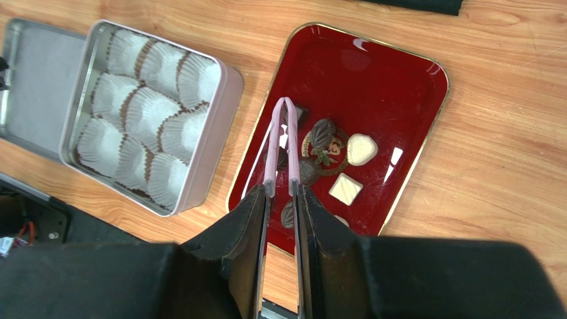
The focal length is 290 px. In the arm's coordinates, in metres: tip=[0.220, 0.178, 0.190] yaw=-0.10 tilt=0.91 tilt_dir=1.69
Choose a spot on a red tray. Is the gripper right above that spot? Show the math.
Red tray: at (363, 83)
Going straight down, the gripper lands at: (321, 173)
Gap right in the picture ≈ 0.044 m
Gap up in the picture ≈ 0.096 m
Picture right, in the arm's axes = (cos(yaw), sin(yaw)) = (cos(-0.10), sin(-0.10)) = (0.995, -0.100)
Picture up, in the arm's axes = (-sin(yaw), cos(yaw)) = (0.100, 0.995)
Move = gap right × picture right + gap up × picture up = 0.044 × (0.995, -0.100) + 0.096 × (0.100, 0.995) = (0.053, 0.091) m
New position = tip + move = (0.220, 0.178) + (0.053, 0.091) = (0.273, 0.269) m
Length of the move = √(0.053² + 0.091²) = 0.105 m
Lined up (within 0.02 m)? 0.105 ≥ 0.02, so no
